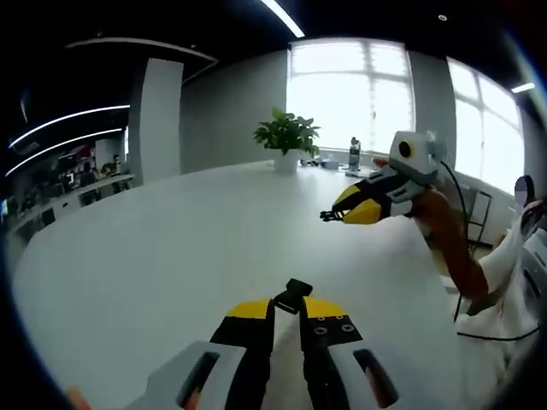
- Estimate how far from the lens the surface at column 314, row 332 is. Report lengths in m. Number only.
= 0.07
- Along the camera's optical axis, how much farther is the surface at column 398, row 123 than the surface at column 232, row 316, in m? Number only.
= 1.65
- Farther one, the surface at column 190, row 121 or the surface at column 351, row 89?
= surface at column 190, row 121
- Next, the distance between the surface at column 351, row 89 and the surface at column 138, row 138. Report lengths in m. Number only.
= 3.29
